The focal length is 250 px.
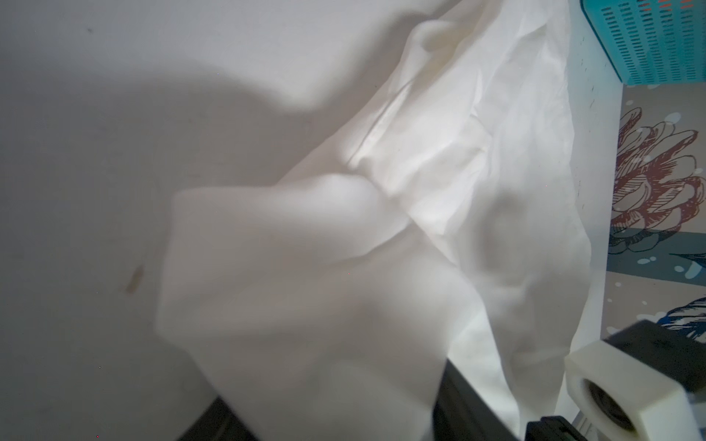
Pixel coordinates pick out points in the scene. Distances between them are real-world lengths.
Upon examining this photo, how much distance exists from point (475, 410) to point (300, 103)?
104 mm

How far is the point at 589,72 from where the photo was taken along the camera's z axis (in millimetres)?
319

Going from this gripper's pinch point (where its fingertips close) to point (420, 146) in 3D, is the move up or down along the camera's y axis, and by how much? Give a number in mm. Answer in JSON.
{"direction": "up", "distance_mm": 78}

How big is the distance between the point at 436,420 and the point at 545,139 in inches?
9.46

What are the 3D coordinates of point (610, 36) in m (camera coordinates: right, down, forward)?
(0.341, -0.220, 0.322)

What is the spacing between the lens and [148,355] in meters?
0.07

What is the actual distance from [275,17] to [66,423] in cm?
12.8

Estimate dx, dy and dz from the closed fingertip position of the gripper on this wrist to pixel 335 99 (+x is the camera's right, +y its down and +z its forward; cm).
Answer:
(-0.6, -9.4, 0.3)

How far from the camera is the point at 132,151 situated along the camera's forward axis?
0.07 metres

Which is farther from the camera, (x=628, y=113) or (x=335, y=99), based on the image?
(x=628, y=113)

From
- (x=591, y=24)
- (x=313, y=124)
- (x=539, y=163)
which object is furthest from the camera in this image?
(x=591, y=24)

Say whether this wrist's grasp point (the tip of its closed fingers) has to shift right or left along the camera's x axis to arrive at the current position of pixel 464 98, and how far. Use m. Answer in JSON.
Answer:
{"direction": "right", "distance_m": 0.054}

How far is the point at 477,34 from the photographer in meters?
0.12

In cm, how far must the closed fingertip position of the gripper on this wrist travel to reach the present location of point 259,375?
4.3

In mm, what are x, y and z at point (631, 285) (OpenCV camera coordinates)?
(567, 130, 497)

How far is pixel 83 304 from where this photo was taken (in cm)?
6.6

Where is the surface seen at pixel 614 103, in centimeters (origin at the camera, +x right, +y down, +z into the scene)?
(45.0, -18.0, 41.8)

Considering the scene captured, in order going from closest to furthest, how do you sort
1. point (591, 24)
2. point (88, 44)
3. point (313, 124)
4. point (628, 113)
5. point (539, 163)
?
point (88, 44) < point (313, 124) < point (539, 163) < point (591, 24) < point (628, 113)

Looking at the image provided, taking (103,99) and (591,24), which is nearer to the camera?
(103,99)

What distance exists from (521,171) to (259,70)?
0.20 metres

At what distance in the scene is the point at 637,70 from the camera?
38.9cm

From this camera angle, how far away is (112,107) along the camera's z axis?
6.5 cm

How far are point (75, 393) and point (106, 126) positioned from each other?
0.07 metres

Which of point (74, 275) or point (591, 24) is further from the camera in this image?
point (591, 24)

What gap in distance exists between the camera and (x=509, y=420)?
116mm

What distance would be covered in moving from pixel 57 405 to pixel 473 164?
17.3cm

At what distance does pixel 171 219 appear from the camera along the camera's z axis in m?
0.07
